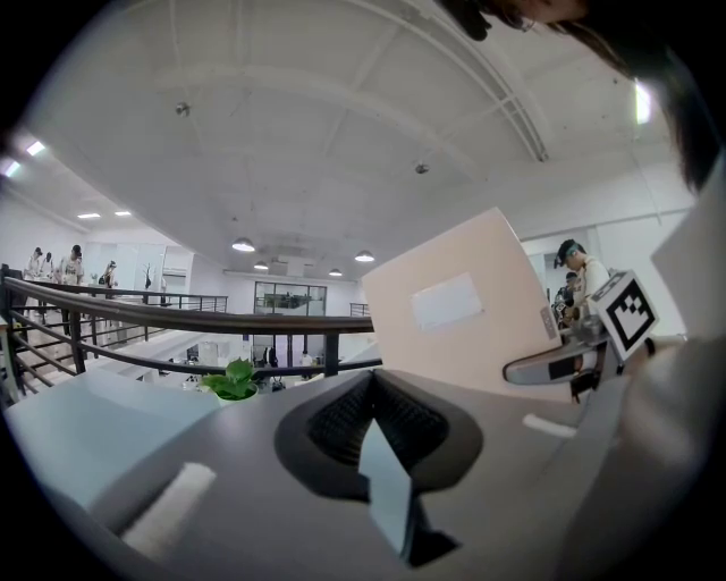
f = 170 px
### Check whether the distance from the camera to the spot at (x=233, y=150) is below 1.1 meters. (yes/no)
no

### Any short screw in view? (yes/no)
no

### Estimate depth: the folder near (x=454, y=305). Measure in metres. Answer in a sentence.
The folder near (x=454, y=305) lies at roughly 0.21 meters from the camera.

